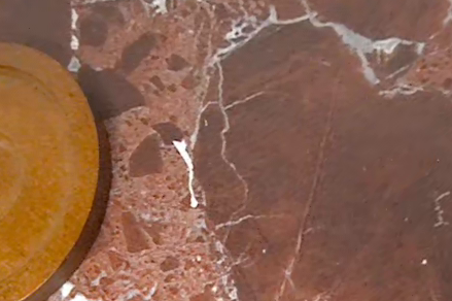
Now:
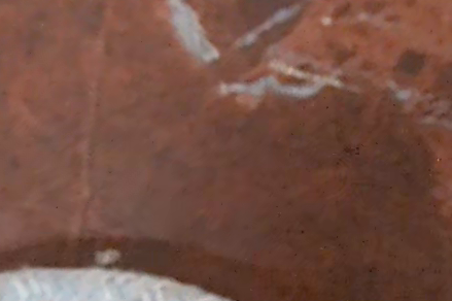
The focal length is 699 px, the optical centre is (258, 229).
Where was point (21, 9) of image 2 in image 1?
[309, 69]
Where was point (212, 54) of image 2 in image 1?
[377, 81]
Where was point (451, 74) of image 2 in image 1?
out of view
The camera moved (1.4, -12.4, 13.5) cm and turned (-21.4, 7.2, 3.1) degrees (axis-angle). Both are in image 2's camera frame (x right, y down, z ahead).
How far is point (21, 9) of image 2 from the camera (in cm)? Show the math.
Same point in image 1: (309, 69)
Lens distortion: small, but non-square pixels can throw off triangulation
Depth by eye ≈ 9.3 cm
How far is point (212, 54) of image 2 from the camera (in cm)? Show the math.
Same point in image 1: (377, 81)
Lens distortion: small, but non-square pixels can throw off triangulation
Depth by eye ≈ 9.2 cm
